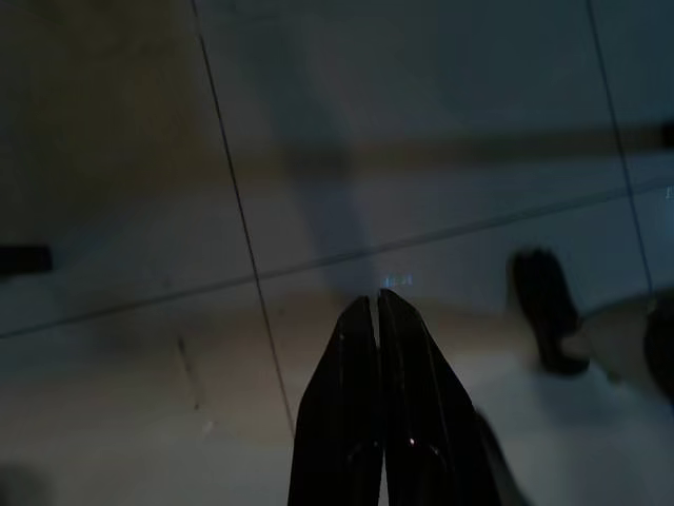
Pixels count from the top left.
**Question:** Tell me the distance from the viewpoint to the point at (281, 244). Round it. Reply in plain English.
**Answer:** Around 64 centimetres.

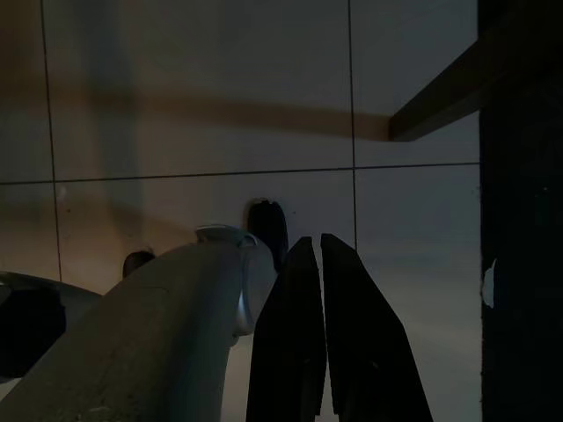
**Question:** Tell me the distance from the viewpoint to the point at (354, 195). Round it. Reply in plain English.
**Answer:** Around 65 centimetres.

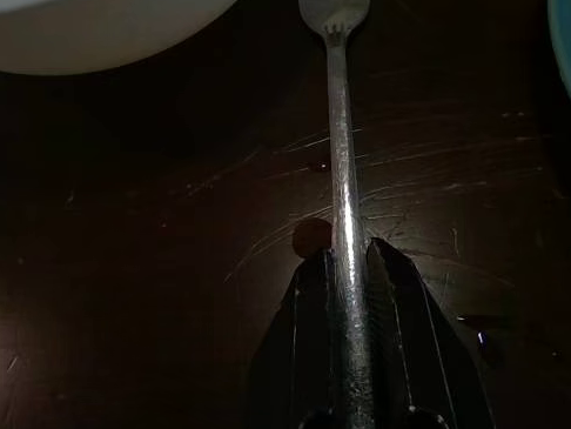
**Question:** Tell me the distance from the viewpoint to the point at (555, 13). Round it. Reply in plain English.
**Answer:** Around 10 centimetres.

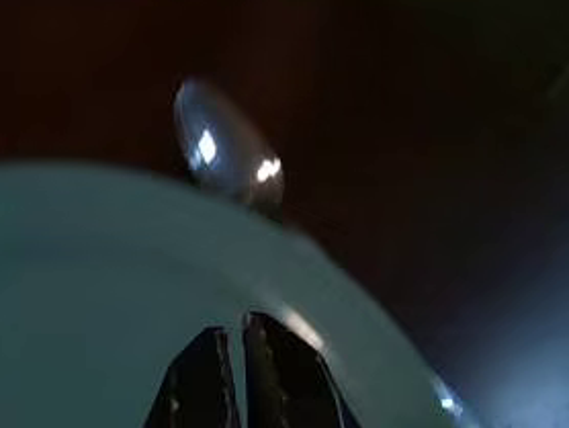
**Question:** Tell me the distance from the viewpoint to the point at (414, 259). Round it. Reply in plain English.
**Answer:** Around 37 centimetres.

